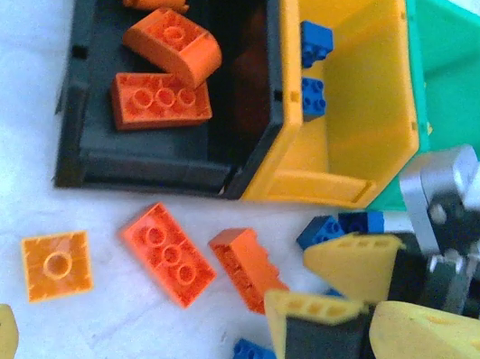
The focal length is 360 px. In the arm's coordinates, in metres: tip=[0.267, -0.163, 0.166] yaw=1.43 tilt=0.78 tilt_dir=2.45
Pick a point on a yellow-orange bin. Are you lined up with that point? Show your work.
Yellow-orange bin: pixel (338, 159)
Where the gripper would land if lowered vertically: (84, 283)
Error right in the image ≈ 0.206 m
Error up in the image ≈ 0.098 m
Image right, in the arm's axes = (cos(yaw), sin(yaw)) = (cos(1.43), sin(1.43)) = (0.140, 0.990)
Image up, in the arm's axes = (-sin(yaw), cos(yaw)) = (-0.990, 0.140)
Move = error right * image right + error up * image up = 0.206 * (0.140, 0.990) + 0.098 * (-0.990, 0.140) = (-0.068, 0.218) m
Goal = tip + move = (0.267, -0.163) + (-0.068, 0.218) = (0.199, 0.055) m
Distance to move = sqrt((-0.068)^2 + 0.218^2) = 0.228 m
Lined up (within 0.02 m)? 0.228 >= 0.02, so no
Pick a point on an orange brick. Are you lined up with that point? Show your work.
Orange brick: pixel (55, 259)
Where the gripper would land if lowered vertically: (84, 283)
Error right in the image ≈ -0.022 m
Error up in the image ≈ 0.015 m
Image right, in the arm's axes = (cos(yaw), sin(yaw)) = (cos(1.43), sin(1.43)) = (0.140, 0.990)
Image up, in the arm's axes = (-sin(yaw), cos(yaw)) = (-0.990, 0.140)
Move = error right * image right + error up * image up = -0.022 * (0.140, 0.990) + 0.015 * (-0.990, 0.140) = (-0.018, -0.020) m
Goal = tip + move = (0.267, -0.163) + (-0.018, -0.020) = (0.249, -0.183) m
Distance to move = sqrt((-0.018)^2 + (-0.020)^2) = 0.027 m
Lined up (within 0.02 m)? 0.027 >= 0.02, so no
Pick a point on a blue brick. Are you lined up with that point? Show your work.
Blue brick: pixel (323, 229)
Where the gripper would land if lowered vertically: (84, 283)
Error right in the image ≈ 0.183 m
Error up in the image ≈ 0.037 m
Image right, in the arm's axes = (cos(yaw), sin(yaw)) = (cos(1.43), sin(1.43)) = (0.140, 0.990)
Image up, in the arm's axes = (-sin(yaw), cos(yaw)) = (-0.990, 0.140)
Move = error right * image right + error up * image up = 0.183 * (0.140, 0.990) + 0.037 * (-0.990, 0.140) = (-0.011, 0.186) m
Goal = tip + move = (0.267, -0.163) + (-0.011, 0.186) = (0.256, 0.023) m
Distance to move = sqrt((-0.011)^2 + 0.186^2) = 0.186 m
Lined up (within 0.02 m)? 0.186 >= 0.02, so no
